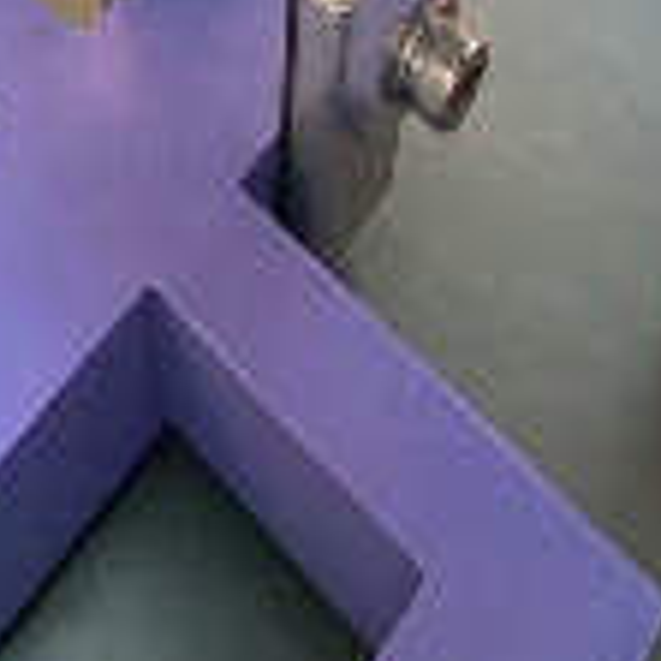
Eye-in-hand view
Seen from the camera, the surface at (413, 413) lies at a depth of 12 centimetres.
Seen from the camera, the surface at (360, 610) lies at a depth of 13 centimetres.
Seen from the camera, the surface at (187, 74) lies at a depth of 14 centimetres.
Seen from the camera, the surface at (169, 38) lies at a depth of 14 centimetres.
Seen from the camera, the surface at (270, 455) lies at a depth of 13 centimetres.
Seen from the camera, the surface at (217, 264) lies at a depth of 13 centimetres.
